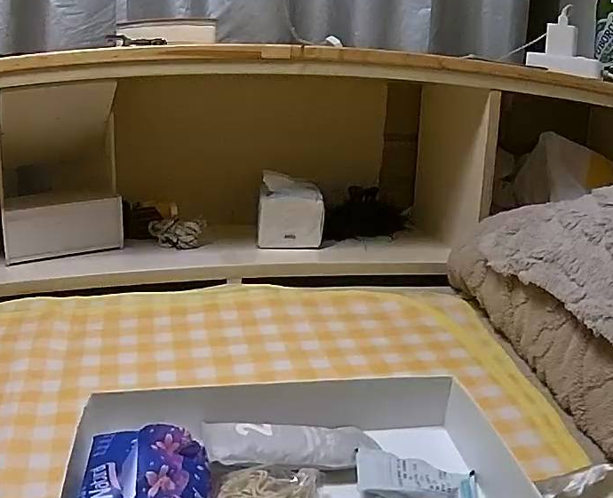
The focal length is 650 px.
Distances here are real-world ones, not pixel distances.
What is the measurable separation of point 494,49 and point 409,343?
0.681m

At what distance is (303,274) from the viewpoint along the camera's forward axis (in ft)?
2.855

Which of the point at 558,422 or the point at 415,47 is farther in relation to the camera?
the point at 415,47

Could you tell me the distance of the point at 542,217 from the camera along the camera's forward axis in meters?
0.701

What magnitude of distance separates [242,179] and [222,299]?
1.052 ft

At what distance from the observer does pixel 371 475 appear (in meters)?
0.452

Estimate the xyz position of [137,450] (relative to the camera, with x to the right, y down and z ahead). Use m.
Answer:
(-0.114, 0.131, 0.416)

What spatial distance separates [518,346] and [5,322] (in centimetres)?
58.1

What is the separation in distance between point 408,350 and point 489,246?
0.157 m

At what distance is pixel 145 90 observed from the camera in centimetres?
97.8

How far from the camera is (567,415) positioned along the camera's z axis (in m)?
0.597

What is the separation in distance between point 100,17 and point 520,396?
0.856 m

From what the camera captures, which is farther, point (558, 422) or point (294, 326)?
point (294, 326)

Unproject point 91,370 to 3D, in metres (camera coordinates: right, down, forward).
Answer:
(-0.215, 0.115, 0.627)

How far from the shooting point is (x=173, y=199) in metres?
1.031

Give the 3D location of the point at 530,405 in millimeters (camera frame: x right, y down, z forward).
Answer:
(218, 146, 603)

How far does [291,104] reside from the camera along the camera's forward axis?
1040 mm

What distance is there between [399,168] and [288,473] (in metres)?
0.748

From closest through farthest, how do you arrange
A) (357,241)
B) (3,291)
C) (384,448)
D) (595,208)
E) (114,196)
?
1. (384,448)
2. (595,208)
3. (3,291)
4. (114,196)
5. (357,241)

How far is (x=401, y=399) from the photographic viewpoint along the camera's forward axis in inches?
21.62

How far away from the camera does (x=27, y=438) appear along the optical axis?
0.517 meters

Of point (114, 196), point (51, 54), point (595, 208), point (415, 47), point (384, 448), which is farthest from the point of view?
point (415, 47)
